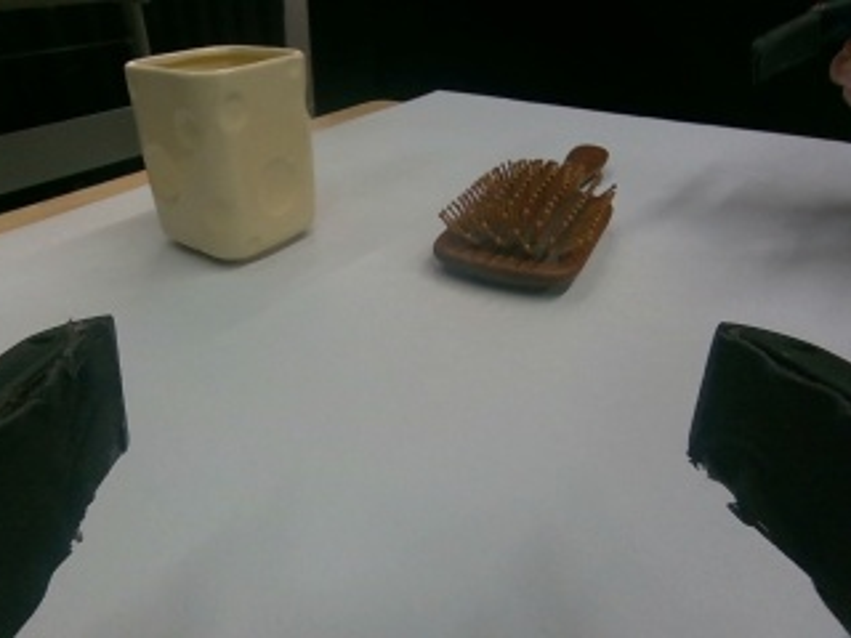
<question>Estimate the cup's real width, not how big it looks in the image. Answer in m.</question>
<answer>About 0.097 m across.</answer>
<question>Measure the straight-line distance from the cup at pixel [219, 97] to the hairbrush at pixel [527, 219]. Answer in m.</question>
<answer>It comes to 0.176 m.</answer>
